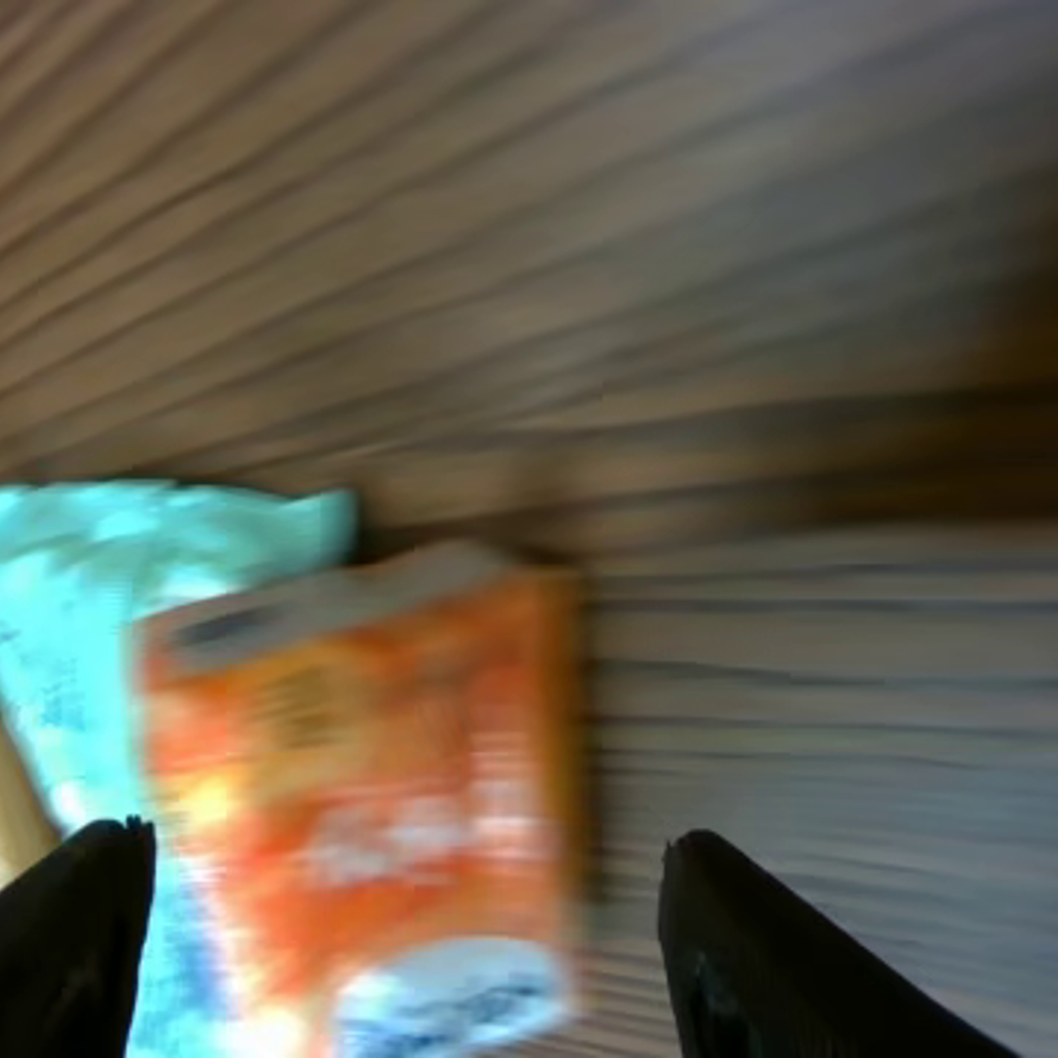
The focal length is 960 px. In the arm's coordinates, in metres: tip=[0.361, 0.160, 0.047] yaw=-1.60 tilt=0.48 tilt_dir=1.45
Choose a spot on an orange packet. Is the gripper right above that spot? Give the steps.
Orange packet: at (360, 689)
Where the gripper would land: (528, 707)
Gap right in the picture: about -0.016 m
Gap up in the picture: about 0.006 m
Picture right, in the arm's axes = (cos(yaw), sin(yaw)) = (cos(-1.60), sin(-1.60)) = (-0.029, -1.000)
Picture up, in the arm's axes = (-sin(yaw), cos(yaw)) = (1.000, -0.029)
Move = gap right * picture right + gap up * picture up = -0.016 * (-0.029, -1.000) + 0.006 * (1.000, -0.029) = (0.006, 0.016) m
Goal = tip + move = (0.361, 0.160) + (0.006, 0.016) = (0.367, 0.176) m
Length of the move = sqrt(0.006^2 + 0.016^2) = 0.017 m
Lined up (within 0.02 m)? 0.017 < 0.02, so yes
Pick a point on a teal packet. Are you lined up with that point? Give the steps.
Teal packet: at (72, 559)
Where the gripper would land: (528, 707)
Gap right in the picture: about -0.082 m
Gap up in the picture: about 0.002 m
Picture right, in the arm's axes = (cos(yaw), sin(yaw)) = (cos(-1.60), sin(-1.60)) = (-0.029, -1.000)
Picture up, in the arm's axes = (-sin(yaw), cos(yaw)) = (1.000, -0.029)
Move = gap right * picture right + gap up * picture up = -0.082 * (-0.029, -1.000) + 0.002 * (1.000, -0.029) = (0.004, 0.082) m
Goal = tip + move = (0.361, 0.160) + (0.004, 0.082) = (0.365, 0.242) m
Length of the move = sqrt(0.004^2 + 0.082^2) = 0.082 m
Lined up (within 0.02 m)? 0.082 >= 0.02, so no
